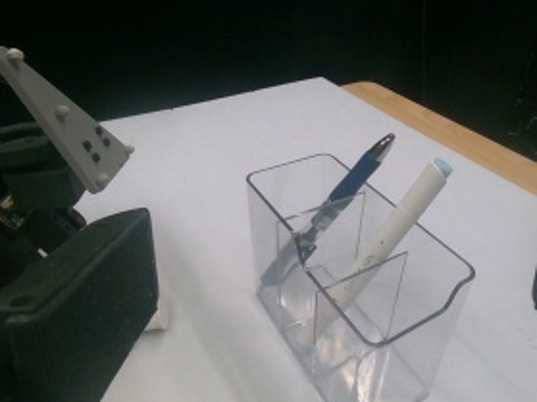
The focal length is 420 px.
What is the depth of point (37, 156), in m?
0.19
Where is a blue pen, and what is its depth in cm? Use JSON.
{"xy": [370, 162], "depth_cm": 23.5}
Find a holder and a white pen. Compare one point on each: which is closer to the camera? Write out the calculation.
Holder: pixel (370, 354), depth ≈ 17.6 cm
White pen: pixel (432, 181), depth ≈ 19.9 cm
Compare the depths: 17.6 < 19.9
Closer: holder
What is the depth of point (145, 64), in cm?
92.8
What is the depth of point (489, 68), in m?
1.53
